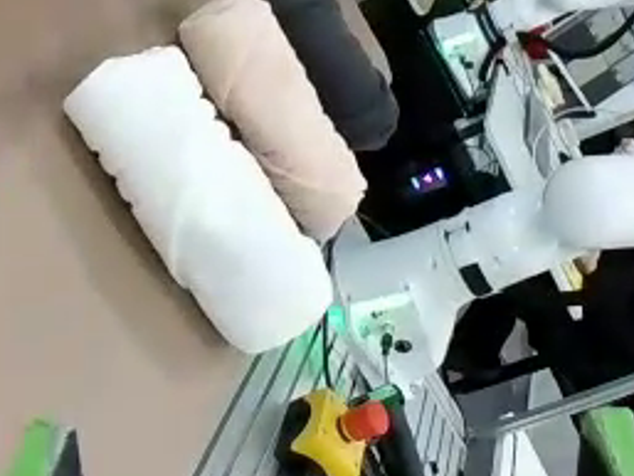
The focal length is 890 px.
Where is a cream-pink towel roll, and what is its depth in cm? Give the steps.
Position in the image: (252, 72)
Opposite edges: (211, 4), (338, 227)
Span in the image = √((338 − 211)² + (227 − 4)²) = 257 px
Physical span ≈ 21.1 cm
Distance from the camera = focal length × physical span / span in the image = 890 × 21.1 / 257 = 73.1 cm
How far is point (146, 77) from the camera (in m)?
0.525
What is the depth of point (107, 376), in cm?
48.8
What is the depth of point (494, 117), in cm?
221.8
